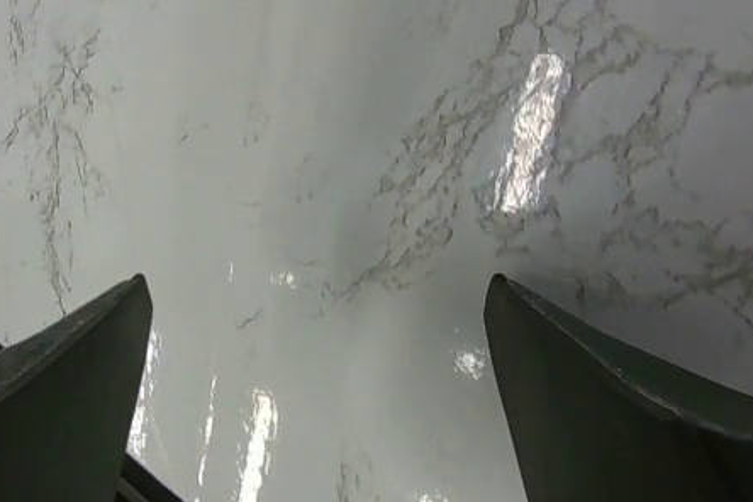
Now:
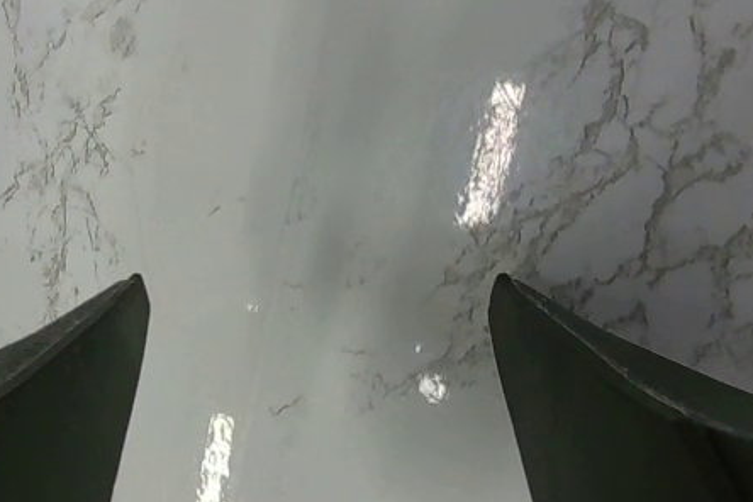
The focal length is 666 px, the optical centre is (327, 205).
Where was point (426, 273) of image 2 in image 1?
[365, 183]
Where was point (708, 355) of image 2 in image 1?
[613, 243]
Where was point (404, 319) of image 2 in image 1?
[347, 228]
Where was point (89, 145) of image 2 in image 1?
[75, 86]
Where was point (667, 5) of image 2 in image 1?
out of view
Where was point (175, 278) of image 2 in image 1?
[152, 206]
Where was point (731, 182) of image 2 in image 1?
[630, 72]
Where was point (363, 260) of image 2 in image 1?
[311, 174]
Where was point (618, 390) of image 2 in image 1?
on the gripper
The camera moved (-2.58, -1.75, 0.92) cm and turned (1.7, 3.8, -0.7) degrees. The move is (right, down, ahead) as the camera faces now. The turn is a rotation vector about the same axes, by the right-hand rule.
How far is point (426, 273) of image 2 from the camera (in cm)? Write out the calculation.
In image 1: (365, 183)
Lens distortion: small
Corrected for the turn = (365, 183) rotated by (-1.7, -3.8, 0.7) degrees = (321, 203)
Parallax in x = 321 - 426 = -105 px
Pixels from centre = 321 - 327 = -6 px
Depth = (focal length * move right - pixels from centre * move ahead) / parallax = (666 * (-2.58) - (-6) * 0.92) / (-105) = (-1718.28 - (-5.52)) / (-105) = -1712.76 / (-105) = 16.3 cm
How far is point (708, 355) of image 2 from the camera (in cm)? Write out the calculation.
In image 1: (613, 243)
Lens distortion: small
Corrected for the turn = (613, 243) rotated by (-1.7, -3.8, 0.7) degrees = (562, 265)
Parallax in x = 562 - 708 = -146 px
Pixels from centre = 562 - 327 = 235 px
Depth = (focal length * move right - pixels from centre * move ahead) / parallax = (666 * (-2.58) - 235 * 0.92) / (-146) = (-1718.28 - 216.2) / (-146) = -1934.48 / (-146) = 13.2 cm
